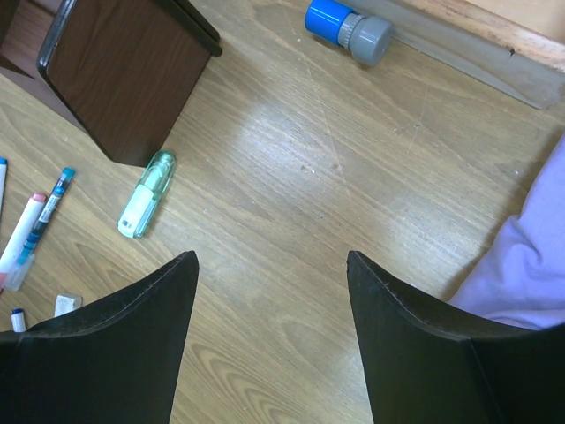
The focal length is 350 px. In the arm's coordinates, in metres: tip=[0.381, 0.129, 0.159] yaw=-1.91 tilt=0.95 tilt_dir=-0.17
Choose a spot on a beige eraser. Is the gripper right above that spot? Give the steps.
Beige eraser: at (67, 302)
Where the gripper would land: (316, 246)
Error right in the picture ≈ -0.242 m
Error up in the picture ≈ -0.054 m
Picture right, in the arm's axes = (cos(yaw), sin(yaw)) = (cos(-1.91), sin(-1.91)) = (-0.333, -0.943)
Picture up, in the arm's axes = (-sin(yaw), cos(yaw)) = (0.943, -0.333)
Move = error right × picture right + error up × picture up = -0.242 × (-0.333, -0.943) + (-0.054) × (0.943, -0.333) = (0.030, 0.246) m
New position = tip + move = (0.381, 0.129) + (0.030, 0.246) = (0.411, 0.375) m
Distance to move = √(0.030² + 0.246²) = 0.248 m
Lined up (within 0.02 m)? 0.248 ≥ 0.02, so no
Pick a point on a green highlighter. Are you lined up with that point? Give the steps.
Green highlighter: at (150, 190)
Where the gripper would land: (316, 246)
Error right in the picture ≈ -0.146 m
Error up in the picture ≈ 0.051 m
Picture right, in the arm's axes = (cos(yaw), sin(yaw)) = (cos(-1.91), sin(-1.91)) = (-0.333, -0.943)
Picture up, in the arm's axes = (-sin(yaw), cos(yaw)) = (0.943, -0.333)
Move = error right × picture right + error up × picture up = -0.146 × (-0.333, -0.943) + 0.051 × (0.943, -0.333) = (0.097, 0.121) m
New position = tip + move = (0.381, 0.129) + (0.097, 0.121) = (0.478, 0.250) m
Distance to move = √(0.097² + 0.121²) = 0.155 m
Lined up (within 0.02 m)? 0.155 ≥ 0.02, so no
